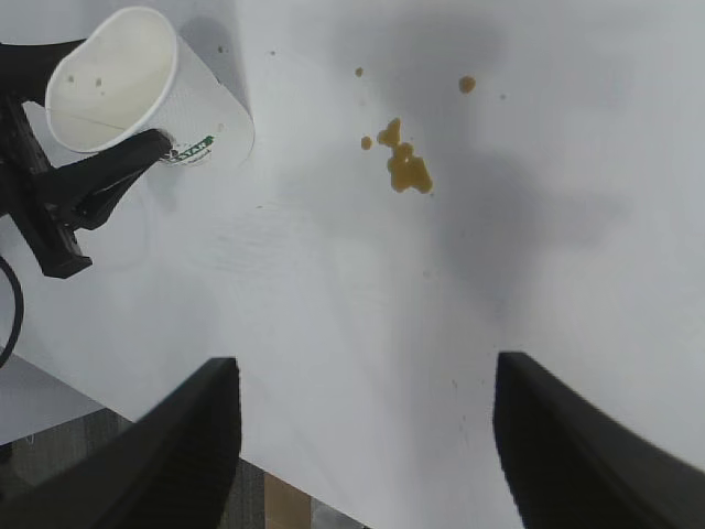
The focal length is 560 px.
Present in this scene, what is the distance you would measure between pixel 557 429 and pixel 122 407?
50.8cm

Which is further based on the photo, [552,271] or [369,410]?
[369,410]

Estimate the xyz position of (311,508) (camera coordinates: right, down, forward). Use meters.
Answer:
(-0.032, 0.183, 0.405)

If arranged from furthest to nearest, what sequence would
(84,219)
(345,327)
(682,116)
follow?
1. (345,327)
2. (84,219)
3. (682,116)

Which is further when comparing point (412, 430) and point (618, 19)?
point (412, 430)

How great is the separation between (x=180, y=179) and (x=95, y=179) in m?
0.153

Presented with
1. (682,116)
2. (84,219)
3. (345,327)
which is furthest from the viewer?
(345,327)

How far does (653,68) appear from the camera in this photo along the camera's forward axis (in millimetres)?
272

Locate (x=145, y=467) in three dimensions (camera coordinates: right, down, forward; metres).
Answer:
(-0.029, 0.029, 0.078)

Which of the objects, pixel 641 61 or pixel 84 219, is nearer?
pixel 641 61

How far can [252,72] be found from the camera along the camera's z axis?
41.4 centimetres

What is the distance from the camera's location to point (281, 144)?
1.320 ft

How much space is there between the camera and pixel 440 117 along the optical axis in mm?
334

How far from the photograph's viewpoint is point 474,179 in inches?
12.74

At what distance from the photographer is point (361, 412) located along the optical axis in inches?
14.72

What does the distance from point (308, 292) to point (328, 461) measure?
0.117 meters

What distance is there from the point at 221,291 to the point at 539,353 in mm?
246

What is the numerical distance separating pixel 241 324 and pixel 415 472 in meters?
0.168

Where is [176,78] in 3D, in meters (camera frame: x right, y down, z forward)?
(-0.098, -0.094, 0.310)

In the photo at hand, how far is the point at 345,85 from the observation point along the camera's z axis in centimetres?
37.0

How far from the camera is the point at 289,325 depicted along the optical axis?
1.332ft

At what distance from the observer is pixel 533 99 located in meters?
0.303

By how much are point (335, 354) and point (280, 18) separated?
23.7 centimetres
